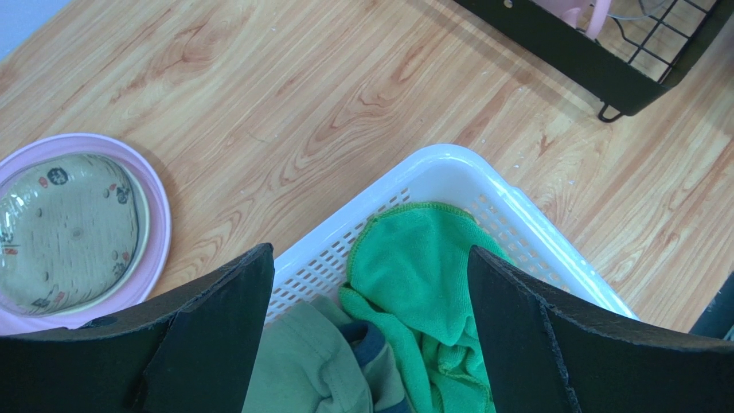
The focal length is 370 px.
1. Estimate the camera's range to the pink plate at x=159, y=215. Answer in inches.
13.4 inches
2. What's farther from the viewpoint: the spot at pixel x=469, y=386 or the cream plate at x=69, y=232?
The cream plate at x=69, y=232
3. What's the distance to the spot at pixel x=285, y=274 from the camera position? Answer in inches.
9.8 inches
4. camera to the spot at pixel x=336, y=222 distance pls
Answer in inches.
9.9 inches
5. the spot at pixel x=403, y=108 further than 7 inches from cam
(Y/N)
Y
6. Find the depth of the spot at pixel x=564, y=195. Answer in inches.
14.0 inches
